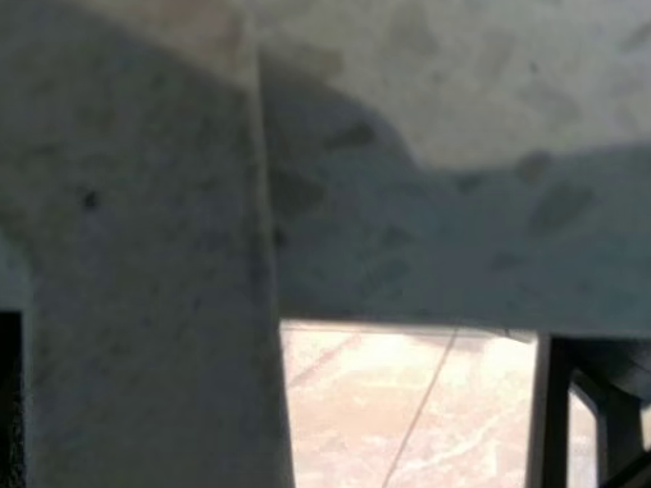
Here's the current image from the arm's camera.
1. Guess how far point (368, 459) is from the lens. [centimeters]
Maybe 165.3 cm.
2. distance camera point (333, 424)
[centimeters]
I'd estimate 156.6 cm.
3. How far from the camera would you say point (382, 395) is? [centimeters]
Point (382, 395) sits about 150.6 cm away.
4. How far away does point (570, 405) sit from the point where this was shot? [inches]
Around 25.6 in.
